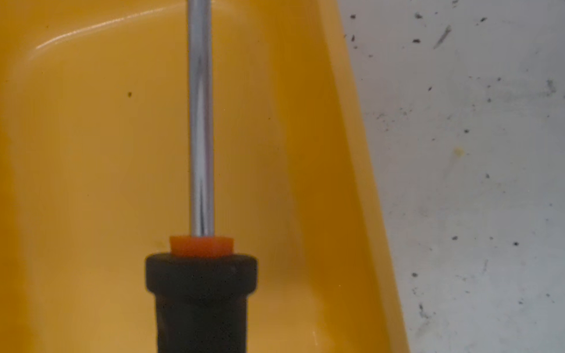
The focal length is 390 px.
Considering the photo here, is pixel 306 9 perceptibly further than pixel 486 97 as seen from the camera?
No

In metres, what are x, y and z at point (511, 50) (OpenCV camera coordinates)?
(0.099, -0.051, 0.205)

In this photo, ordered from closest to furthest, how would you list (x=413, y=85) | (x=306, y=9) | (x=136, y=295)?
(x=306, y=9) → (x=136, y=295) → (x=413, y=85)

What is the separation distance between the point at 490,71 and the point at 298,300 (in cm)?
13.0

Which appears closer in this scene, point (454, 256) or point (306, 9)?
point (306, 9)

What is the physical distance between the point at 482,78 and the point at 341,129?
0.343ft

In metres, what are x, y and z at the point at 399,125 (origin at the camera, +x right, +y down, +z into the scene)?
(0.051, -0.021, 0.197)

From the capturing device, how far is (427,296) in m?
0.19

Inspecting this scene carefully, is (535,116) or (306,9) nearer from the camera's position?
(306,9)

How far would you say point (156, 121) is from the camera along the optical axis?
18.5 centimetres

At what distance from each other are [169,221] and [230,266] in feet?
0.36

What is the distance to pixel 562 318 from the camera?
18.9 cm

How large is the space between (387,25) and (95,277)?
0.585ft

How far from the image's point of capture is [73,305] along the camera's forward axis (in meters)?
0.17

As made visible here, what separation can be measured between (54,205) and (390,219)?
160 mm

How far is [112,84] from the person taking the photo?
0.19 m

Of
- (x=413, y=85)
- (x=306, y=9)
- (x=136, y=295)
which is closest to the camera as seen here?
(x=306, y=9)

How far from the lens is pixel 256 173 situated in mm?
187

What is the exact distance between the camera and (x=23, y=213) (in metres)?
0.17

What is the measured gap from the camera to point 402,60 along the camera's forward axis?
0.661 feet

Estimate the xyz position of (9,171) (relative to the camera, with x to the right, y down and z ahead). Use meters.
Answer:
(-0.135, -0.003, 0.173)

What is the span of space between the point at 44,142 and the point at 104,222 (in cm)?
4.9

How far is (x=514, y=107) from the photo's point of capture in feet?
0.66
